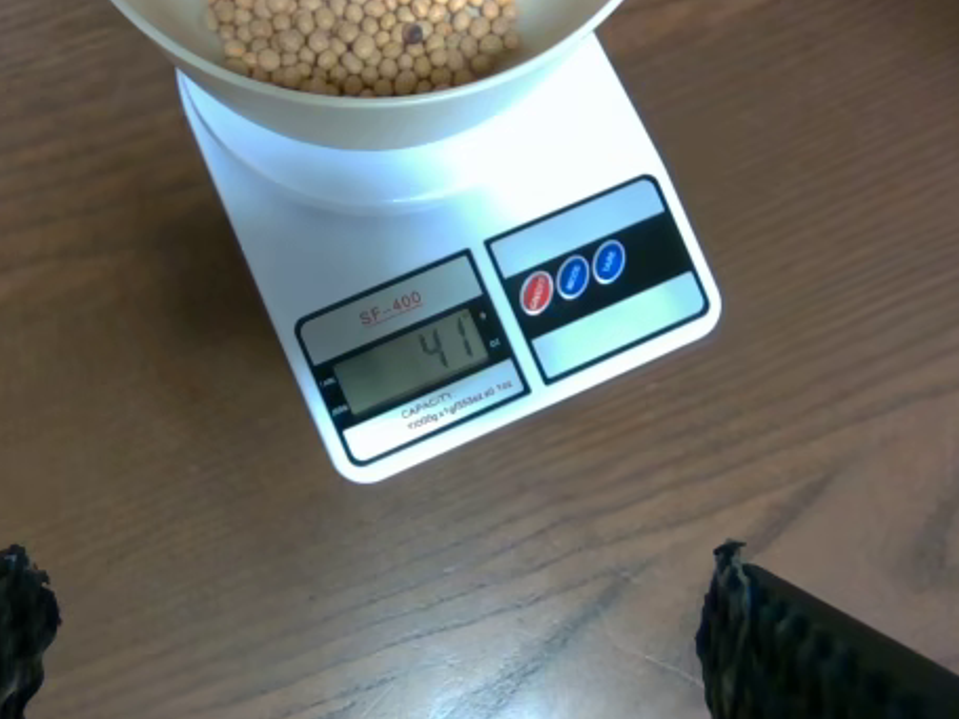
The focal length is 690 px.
**how big is the display at 430,352 lengthwise
Use mm. Digits only.**
51

**How wide should I open the fingers to get around the display at 430,352? Use mm. Digits only.**
20

**Find the real distance, not the image one, between the bowl at 383,114 and the white scale at 482,274. Use mm. Digits only.**
88

**Tell me which of the bowl at 383,114 and the white scale at 482,274 sits nearer to the lens.**
bowl

